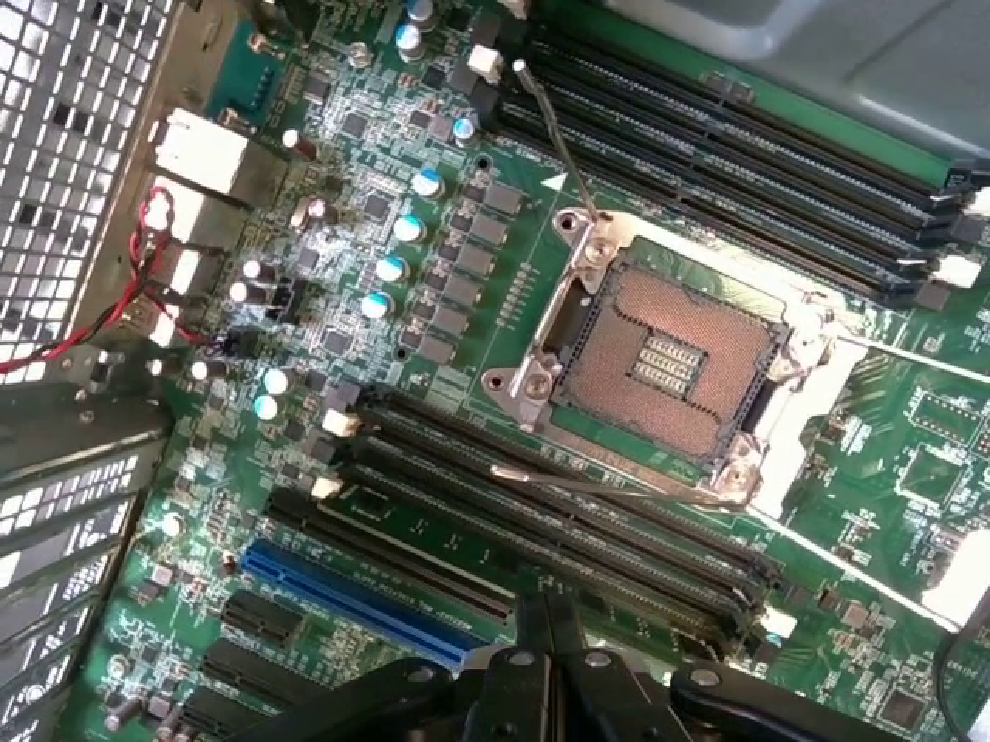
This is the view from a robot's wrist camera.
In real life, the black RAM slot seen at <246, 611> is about 2.5 centimetres long.
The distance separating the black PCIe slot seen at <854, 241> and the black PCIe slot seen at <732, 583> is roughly 11.4 centimetres.
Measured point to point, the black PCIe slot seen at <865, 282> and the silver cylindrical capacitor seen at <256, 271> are 18.8 centimetres apart.
